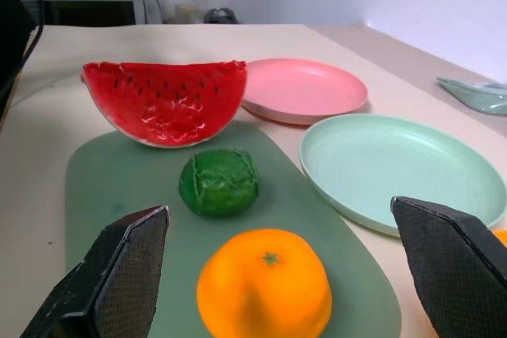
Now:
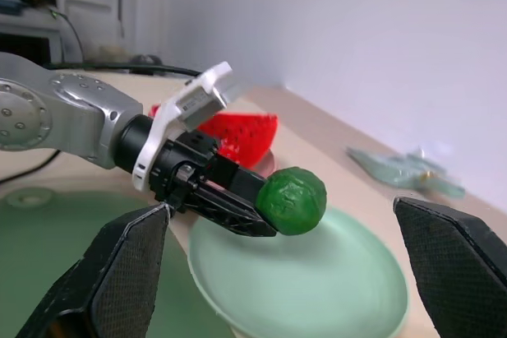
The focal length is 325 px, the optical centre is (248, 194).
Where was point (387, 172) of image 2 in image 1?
[484, 99]
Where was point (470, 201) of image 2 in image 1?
out of view
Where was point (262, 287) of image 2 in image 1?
[360, 189]
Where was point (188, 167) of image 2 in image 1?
moved
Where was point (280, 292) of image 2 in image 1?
[377, 194]
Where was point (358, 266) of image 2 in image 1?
[451, 179]
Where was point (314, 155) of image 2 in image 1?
[401, 87]
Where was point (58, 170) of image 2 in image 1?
hidden
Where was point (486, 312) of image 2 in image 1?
on the gripper
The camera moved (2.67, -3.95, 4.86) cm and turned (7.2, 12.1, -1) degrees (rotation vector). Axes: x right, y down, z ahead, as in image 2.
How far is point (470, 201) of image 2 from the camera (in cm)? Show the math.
Match in image 1: out of view, so can't triangulate
Depth ≈ 53.9 cm
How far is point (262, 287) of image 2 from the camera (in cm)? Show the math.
Match in image 1: (360, 189)
Lens distortion: small
Corrected for the turn = (360, 189) rotated by (-7.2, -12.1, 1) degrees = (288, 231)
Shift in y = 231 − 287 = -56 px
Pixels from centre = 231 − 194 = 37 px
Depth = (focal length × move down − pixels from centre × move ahead) ÷ shift = (325 × (-3.95) − 37 × 4.86) ÷ (-56) = (-1283.75 − 179.82) ÷ (-56) = -1463.57 ÷ (-56) = 26.1 cm
